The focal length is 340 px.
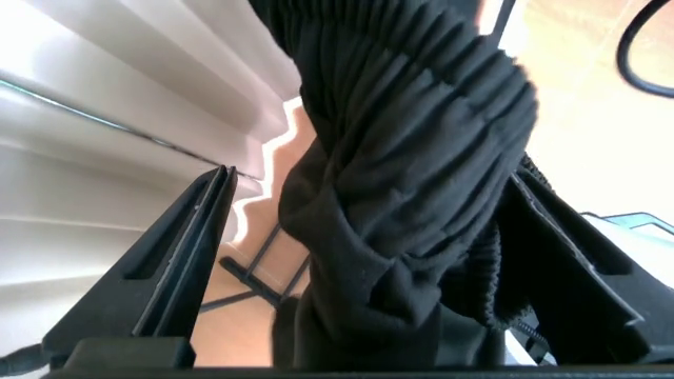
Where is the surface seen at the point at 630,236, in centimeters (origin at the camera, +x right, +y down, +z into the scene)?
(70.9, 11.6, 81.5)

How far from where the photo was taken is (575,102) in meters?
1.15

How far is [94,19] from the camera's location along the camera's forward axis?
592 millimetres

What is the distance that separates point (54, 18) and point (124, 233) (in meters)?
0.55

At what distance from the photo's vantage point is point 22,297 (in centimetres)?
75.4

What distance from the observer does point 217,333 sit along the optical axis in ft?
4.46

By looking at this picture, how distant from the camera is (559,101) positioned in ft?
3.82

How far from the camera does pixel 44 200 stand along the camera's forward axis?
2.212 feet

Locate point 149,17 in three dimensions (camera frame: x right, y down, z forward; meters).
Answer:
(-0.367, -0.339, 0.678)

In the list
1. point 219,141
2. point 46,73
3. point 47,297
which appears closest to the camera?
point 46,73

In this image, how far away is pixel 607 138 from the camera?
3.634ft

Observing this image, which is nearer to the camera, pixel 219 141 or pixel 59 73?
pixel 59 73

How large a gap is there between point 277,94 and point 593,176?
108.8cm

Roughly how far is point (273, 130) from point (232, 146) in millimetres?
221

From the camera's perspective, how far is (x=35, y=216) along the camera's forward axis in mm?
674

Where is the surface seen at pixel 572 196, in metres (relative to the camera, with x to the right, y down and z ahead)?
(0.771, 0.027, 1.104)

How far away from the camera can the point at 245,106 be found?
110.5 cm

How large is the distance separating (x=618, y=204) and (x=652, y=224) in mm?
289

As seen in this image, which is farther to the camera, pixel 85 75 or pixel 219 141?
pixel 219 141

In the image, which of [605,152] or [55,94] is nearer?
[55,94]

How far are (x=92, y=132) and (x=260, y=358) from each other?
98.0cm

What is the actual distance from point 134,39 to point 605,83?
1.38 metres

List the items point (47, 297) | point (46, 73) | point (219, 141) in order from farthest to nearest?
point (219, 141) > point (47, 297) > point (46, 73)
